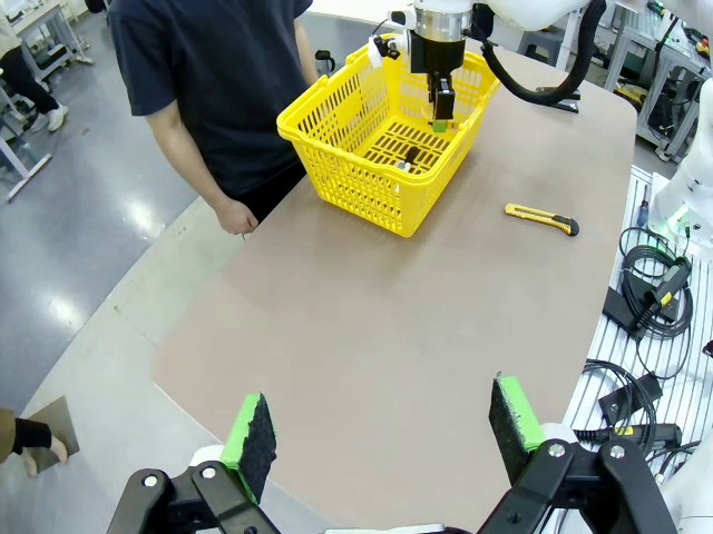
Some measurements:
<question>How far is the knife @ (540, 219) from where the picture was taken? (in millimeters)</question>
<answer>Approx. 671 mm</answer>
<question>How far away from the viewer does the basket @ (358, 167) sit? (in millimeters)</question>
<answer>Approx. 536 mm</answer>
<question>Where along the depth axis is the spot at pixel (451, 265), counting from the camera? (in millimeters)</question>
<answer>Approx. 643 mm</answer>
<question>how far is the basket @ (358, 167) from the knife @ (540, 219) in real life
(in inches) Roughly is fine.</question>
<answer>Approx. 14 in</answer>
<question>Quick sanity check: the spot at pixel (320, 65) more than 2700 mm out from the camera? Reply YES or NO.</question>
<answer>NO</answer>
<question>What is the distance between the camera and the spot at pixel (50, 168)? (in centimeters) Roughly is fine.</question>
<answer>Approx. 229 cm</answer>
